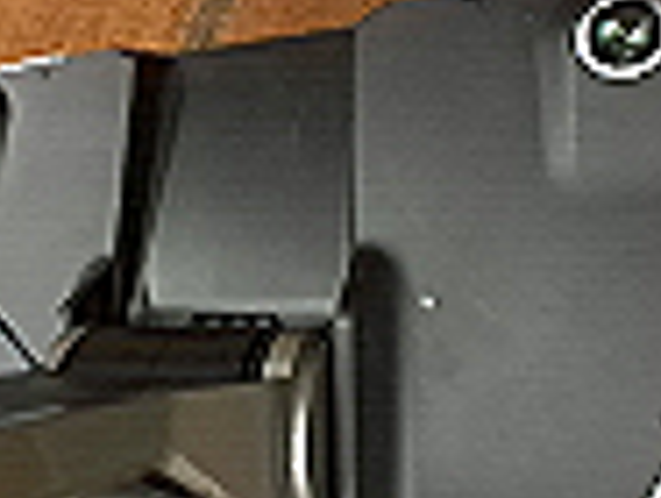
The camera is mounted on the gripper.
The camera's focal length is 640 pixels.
Depth to point (529, 465), please. (Unit: centimetres)
About 37.6 centimeters

What's the distance to point (444, 316) from the camera position in centimetres?
About 40.1 centimeters

Please compute the straight-line distance between point (657, 138) and point (216, 359). (Unit: centimetres)
About 29.4 centimeters

Who's farther from the camera here, point (74, 423) or point (10, 81)?
Point (10, 81)

Does point (657, 138) lie beyond 19 centimeters of the camera? Answer yes or no.
Yes

